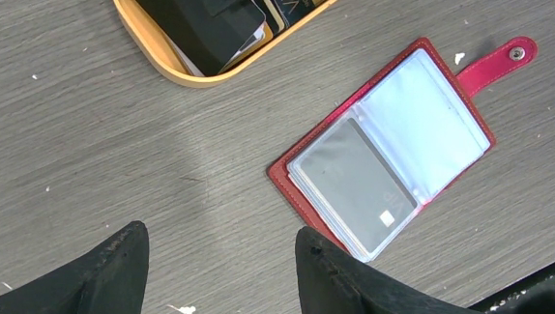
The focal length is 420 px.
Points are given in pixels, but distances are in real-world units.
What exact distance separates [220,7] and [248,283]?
0.19m

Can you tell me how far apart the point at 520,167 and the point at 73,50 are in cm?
35.3

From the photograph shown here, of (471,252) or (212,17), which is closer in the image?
(212,17)

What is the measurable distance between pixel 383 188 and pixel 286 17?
0.455 feet

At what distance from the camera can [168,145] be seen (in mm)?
280

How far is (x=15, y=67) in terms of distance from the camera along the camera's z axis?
0.25 metres

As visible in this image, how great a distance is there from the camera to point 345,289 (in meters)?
0.09

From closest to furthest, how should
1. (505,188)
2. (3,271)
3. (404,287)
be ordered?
(404,287), (3,271), (505,188)

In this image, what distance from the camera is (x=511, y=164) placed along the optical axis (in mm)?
360

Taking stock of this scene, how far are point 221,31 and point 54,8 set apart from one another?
11.0cm

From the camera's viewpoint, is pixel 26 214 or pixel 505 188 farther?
pixel 505 188

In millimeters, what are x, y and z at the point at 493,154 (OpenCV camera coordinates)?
(171, -2, 355)

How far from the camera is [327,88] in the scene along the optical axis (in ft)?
1.02

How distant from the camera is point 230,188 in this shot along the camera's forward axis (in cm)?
29.3

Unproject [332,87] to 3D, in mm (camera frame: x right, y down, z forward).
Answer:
(38, -50, 313)

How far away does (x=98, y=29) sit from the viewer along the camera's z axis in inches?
10.43

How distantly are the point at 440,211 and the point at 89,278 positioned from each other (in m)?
0.31

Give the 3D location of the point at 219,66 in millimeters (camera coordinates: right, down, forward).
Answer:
(-37, -57, 262)

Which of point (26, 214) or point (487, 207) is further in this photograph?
point (487, 207)

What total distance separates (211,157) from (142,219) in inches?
2.51

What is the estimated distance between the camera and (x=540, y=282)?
0.37 metres

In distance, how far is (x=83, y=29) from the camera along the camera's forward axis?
10.33 inches

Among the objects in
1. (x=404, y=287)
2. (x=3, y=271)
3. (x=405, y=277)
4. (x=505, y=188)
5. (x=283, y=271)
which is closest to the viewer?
(x=404, y=287)
